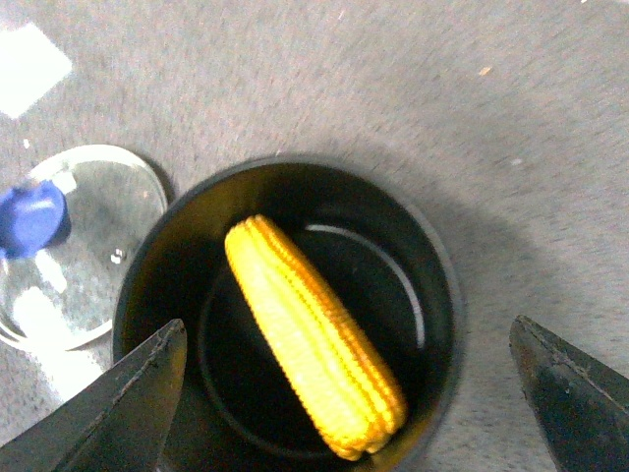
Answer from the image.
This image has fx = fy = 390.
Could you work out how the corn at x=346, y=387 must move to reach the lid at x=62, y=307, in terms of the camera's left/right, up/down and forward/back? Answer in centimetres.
left: 20.5, up: 2.4, forward: 9.5
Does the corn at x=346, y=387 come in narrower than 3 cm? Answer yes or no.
no
